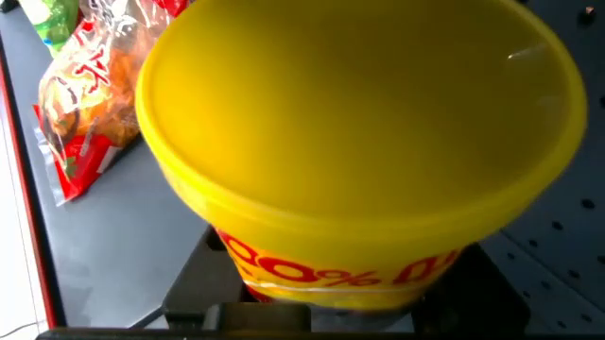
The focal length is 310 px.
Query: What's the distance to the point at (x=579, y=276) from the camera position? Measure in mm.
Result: 188 millimeters
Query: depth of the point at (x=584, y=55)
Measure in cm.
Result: 13.4 centimeters
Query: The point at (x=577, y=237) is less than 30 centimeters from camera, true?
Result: Yes
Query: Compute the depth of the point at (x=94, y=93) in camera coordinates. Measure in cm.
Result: 28.5 centimeters
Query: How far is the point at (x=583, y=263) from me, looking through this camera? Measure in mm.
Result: 181 millimeters
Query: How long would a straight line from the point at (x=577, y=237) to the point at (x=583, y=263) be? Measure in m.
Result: 0.017 meters
